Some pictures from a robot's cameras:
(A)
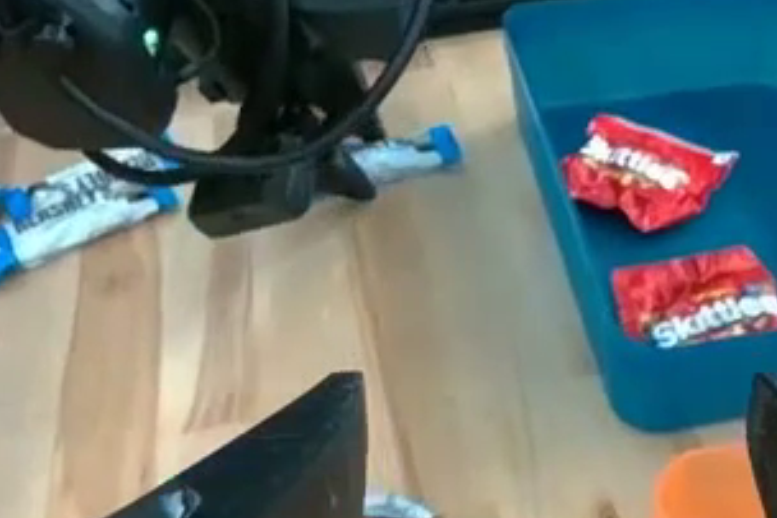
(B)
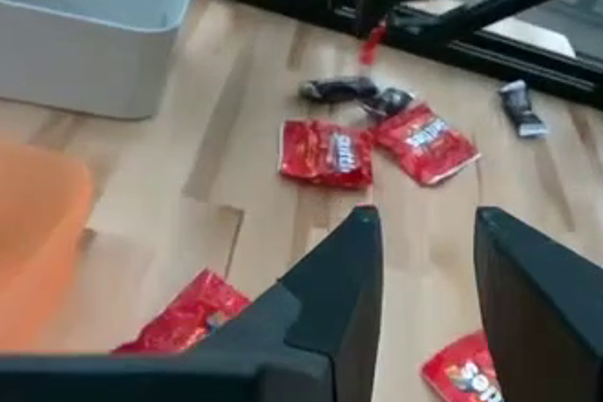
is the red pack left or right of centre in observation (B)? right
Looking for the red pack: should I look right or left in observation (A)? right
